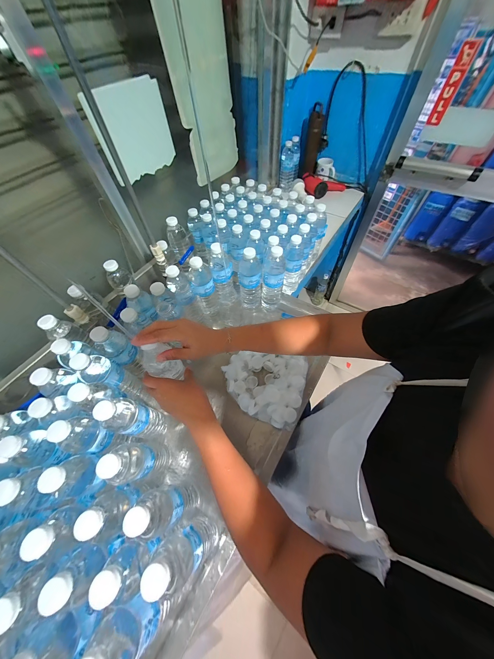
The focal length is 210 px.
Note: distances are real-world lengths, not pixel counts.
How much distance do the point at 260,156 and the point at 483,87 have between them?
4.344 feet

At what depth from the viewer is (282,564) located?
245 mm

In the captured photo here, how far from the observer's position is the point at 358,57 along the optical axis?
0.796 meters

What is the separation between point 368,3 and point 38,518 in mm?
1506

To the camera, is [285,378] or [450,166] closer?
[285,378]

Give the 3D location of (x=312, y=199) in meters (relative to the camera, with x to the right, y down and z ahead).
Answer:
(0.219, -0.436, 0.709)

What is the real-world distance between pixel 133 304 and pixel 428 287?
2439mm

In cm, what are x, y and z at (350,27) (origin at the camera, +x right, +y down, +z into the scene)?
(35.6, -104.1, 72.9)

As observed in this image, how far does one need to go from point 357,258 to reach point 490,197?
107.6 centimetres

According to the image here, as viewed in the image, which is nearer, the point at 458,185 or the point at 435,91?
the point at 458,185

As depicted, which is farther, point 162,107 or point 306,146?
point 306,146

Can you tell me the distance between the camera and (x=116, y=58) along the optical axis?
2.078 ft

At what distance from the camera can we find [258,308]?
0.690 m

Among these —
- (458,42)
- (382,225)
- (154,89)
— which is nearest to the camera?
(154,89)

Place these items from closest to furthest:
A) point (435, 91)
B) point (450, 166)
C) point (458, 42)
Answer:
point (450, 166)
point (458, 42)
point (435, 91)

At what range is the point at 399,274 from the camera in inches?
78.64

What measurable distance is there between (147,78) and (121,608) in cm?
97.0

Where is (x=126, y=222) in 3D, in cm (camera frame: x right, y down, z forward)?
(-33.8, -30.0, 59.1)

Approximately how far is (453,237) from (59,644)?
2647 mm

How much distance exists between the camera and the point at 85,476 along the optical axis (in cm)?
35.9

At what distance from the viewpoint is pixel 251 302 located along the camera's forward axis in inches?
26.67

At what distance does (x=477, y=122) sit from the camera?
0.791 metres

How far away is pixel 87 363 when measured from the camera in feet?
1.327
